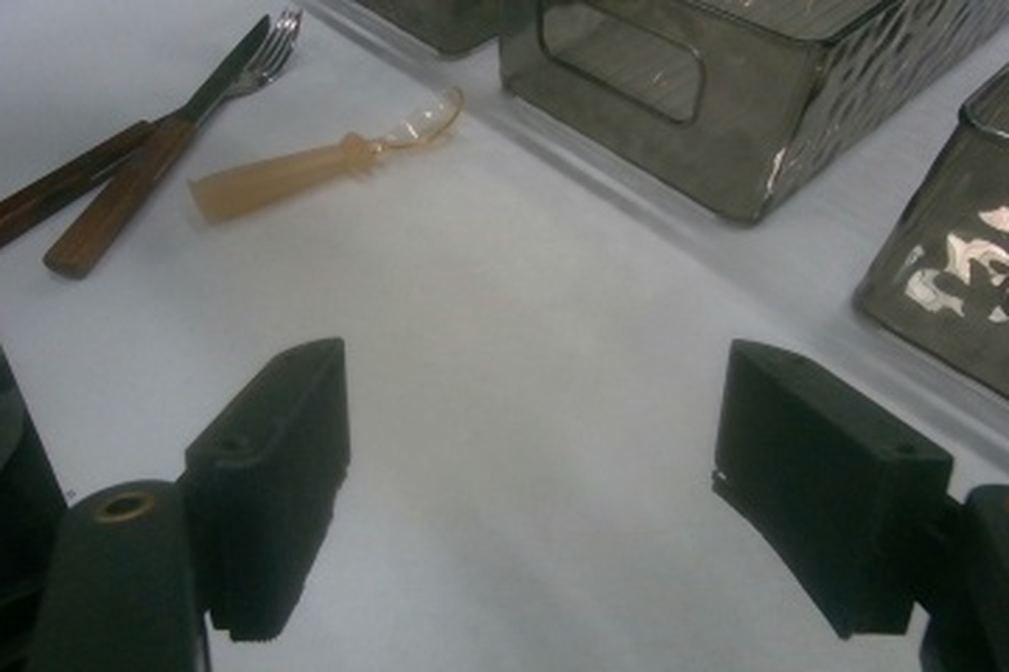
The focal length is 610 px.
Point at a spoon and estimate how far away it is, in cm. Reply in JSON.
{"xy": [320, 161], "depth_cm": 27.1}
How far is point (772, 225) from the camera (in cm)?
24.3
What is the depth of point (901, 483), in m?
0.068
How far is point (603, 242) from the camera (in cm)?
24.4
